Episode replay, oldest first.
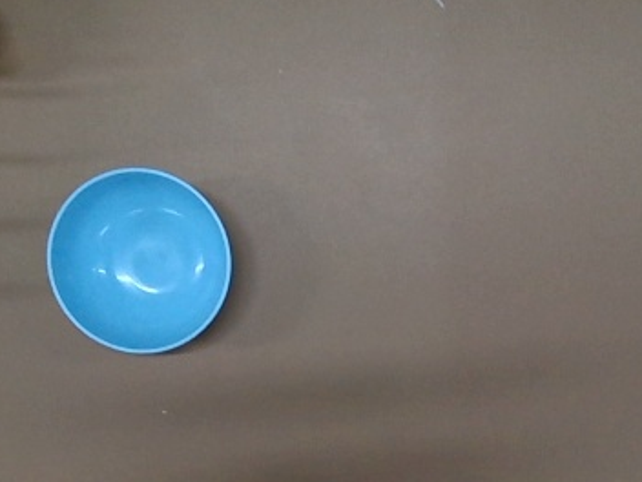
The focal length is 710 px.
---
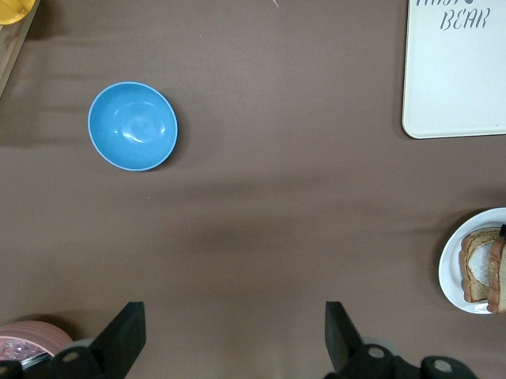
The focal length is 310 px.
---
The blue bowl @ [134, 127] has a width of 13.5 cm.
